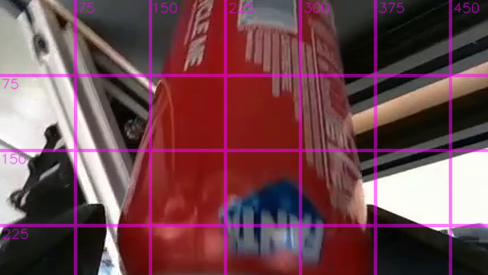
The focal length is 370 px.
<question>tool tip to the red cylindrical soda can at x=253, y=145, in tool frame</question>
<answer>right: 0.2 centimetres, then up: 3.0 centimetres, then back: 1.8 centimetres</answer>
